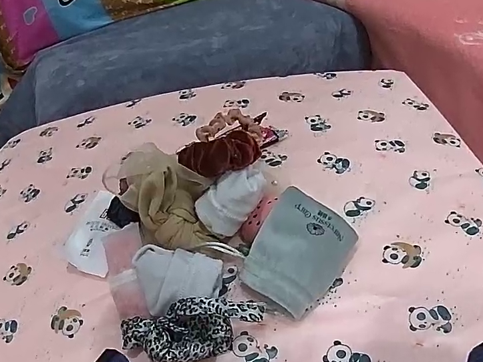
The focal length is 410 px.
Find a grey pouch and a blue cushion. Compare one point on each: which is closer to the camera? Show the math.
Grey pouch: at (303, 244), depth ~ 32.1 cm
Blue cushion: at (248, 33), depth ~ 78.7 cm
Comparison: 32.1 < 78.7
Closer: grey pouch
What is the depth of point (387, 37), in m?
0.762
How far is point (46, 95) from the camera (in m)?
0.667
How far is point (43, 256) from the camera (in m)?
0.371
